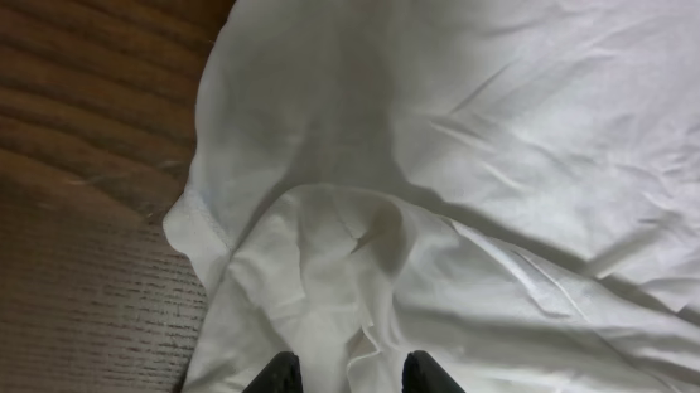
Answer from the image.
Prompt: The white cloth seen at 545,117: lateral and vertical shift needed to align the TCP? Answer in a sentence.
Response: Shift 8.1 centimeters to the right and 3.8 centimeters up.

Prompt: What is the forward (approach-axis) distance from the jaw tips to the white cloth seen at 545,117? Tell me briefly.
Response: Around 10.3 centimeters forward.

